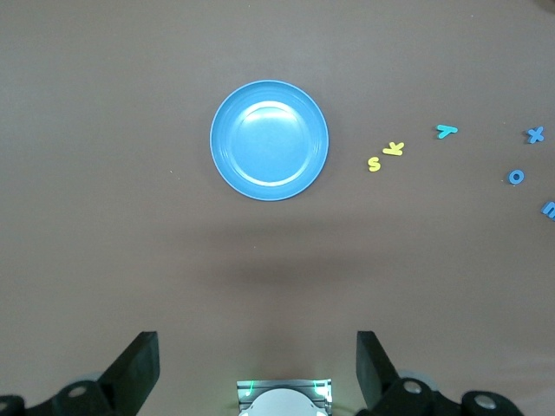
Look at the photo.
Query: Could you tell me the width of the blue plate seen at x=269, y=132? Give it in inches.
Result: 7.7
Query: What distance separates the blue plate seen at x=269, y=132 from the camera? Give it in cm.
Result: 57.4
